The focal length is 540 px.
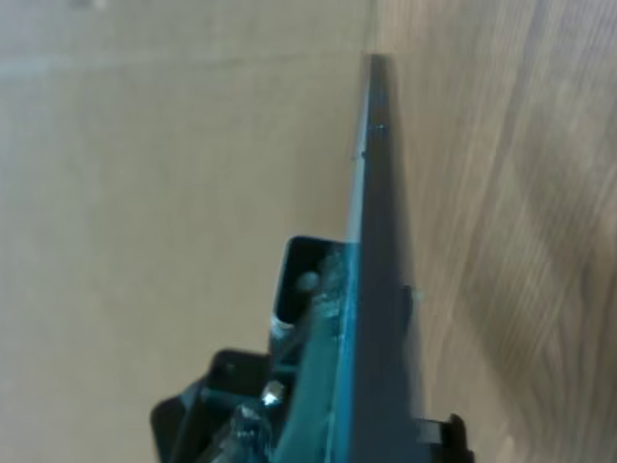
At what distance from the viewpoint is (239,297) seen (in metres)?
0.554

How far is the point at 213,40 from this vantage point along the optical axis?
16.19 inches

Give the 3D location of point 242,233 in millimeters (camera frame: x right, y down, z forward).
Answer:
(-61, 2, 516)

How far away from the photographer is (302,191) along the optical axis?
526 millimetres

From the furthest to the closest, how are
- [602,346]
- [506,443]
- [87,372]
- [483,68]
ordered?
[87,372]
[506,443]
[483,68]
[602,346]

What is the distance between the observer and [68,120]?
38.9 cm

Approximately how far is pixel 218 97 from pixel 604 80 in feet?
0.910

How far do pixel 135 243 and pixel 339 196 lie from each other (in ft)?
0.671

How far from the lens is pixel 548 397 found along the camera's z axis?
40.4 cm

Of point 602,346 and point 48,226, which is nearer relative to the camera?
point 602,346

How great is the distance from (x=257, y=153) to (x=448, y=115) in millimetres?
167

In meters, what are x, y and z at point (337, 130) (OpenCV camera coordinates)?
(0.028, -0.096, 0.511)

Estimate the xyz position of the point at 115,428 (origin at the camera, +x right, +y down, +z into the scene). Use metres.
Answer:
(-0.199, 0.204, 0.561)

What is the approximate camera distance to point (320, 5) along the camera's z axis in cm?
43.9

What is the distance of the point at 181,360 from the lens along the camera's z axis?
0.559 metres

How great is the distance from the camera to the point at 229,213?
1.632 ft

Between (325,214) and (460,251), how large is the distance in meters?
0.158

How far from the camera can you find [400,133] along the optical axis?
0.474 metres

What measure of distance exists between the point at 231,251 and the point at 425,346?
21.1 cm

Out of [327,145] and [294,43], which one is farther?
[327,145]

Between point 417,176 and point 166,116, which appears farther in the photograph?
point 417,176

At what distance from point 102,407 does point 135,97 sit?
313 millimetres

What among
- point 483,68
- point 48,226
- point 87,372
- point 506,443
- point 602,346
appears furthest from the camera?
point 87,372
